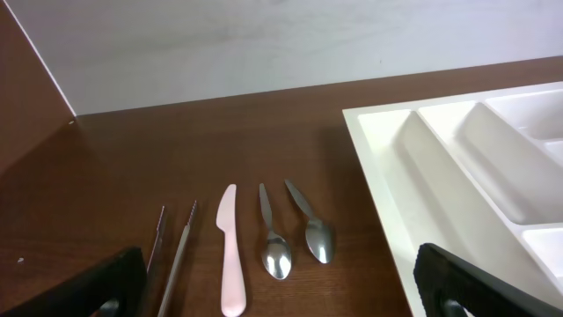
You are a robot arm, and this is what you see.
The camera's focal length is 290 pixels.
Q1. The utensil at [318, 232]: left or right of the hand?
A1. right

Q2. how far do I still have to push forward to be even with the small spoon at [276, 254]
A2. 13.1 centimetres

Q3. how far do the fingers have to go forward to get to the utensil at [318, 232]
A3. 15.2 centimetres

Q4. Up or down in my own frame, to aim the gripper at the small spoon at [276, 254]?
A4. down

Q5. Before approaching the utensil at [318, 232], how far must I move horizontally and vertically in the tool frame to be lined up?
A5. right: 3.6 centimetres, then down: 11.7 centimetres

